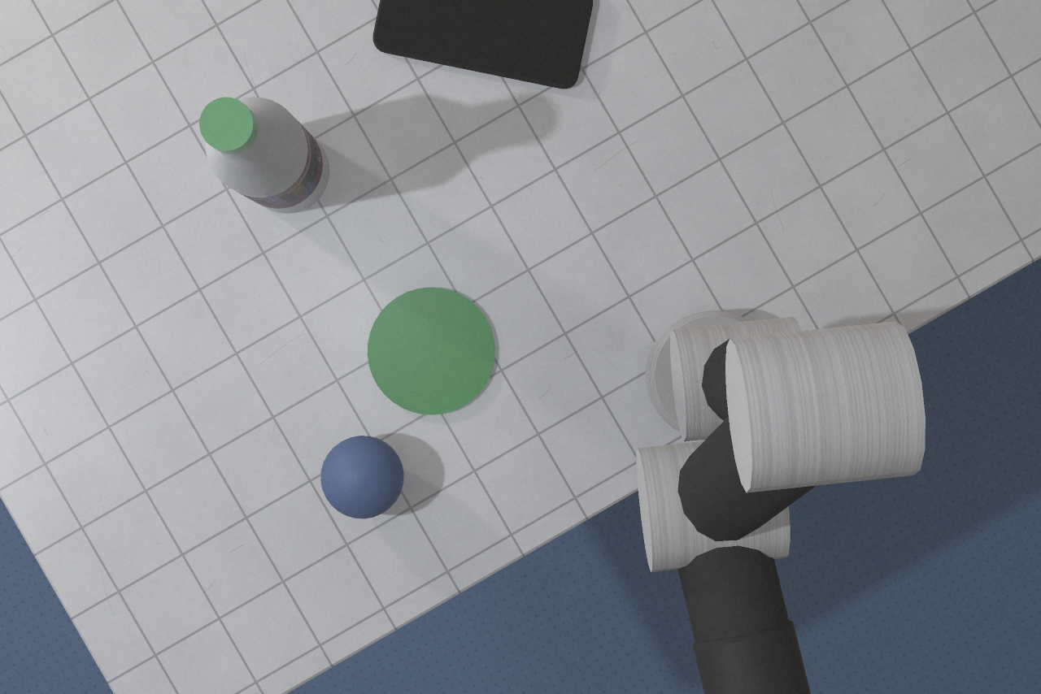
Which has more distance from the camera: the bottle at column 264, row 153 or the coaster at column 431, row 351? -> The coaster lies farther out.
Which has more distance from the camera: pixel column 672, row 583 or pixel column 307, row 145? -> Pixel column 672, row 583 lies farther out.
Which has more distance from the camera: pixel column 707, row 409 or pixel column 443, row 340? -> Pixel column 443, row 340 lies farther out.
